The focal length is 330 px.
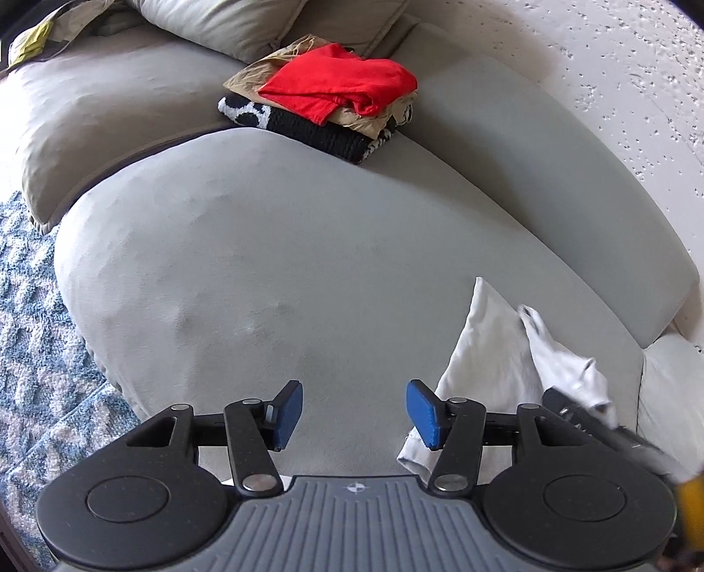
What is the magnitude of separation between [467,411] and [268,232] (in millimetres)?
252

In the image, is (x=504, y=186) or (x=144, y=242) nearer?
(x=144, y=242)

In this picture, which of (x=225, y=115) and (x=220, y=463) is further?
(x=225, y=115)

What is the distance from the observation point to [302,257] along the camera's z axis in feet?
0.96

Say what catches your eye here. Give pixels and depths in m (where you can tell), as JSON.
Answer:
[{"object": "red garment", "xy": [339, 83], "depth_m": 0.385}, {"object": "white garment", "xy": [489, 352], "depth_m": 0.308}, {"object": "bare grey sofa seat", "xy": [286, 263], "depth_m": 0.280}, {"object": "blue patterned rug", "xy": [31, 352]}]

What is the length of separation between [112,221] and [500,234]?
534 millimetres

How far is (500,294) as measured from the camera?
0.40 meters

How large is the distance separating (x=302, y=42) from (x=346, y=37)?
99 mm

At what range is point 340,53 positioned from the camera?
453 millimetres

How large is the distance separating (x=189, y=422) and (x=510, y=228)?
575mm

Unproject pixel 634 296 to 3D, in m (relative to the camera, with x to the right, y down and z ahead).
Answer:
(0.608, -0.033, 0.534)

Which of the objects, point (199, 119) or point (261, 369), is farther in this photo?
point (199, 119)

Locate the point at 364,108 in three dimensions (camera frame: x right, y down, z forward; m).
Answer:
(0.008, -0.278, 0.392)

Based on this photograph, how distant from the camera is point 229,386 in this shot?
201 millimetres

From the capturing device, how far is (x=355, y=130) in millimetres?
417

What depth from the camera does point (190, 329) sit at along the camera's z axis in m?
0.21

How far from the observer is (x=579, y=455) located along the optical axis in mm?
62

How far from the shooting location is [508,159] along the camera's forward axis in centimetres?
55.8
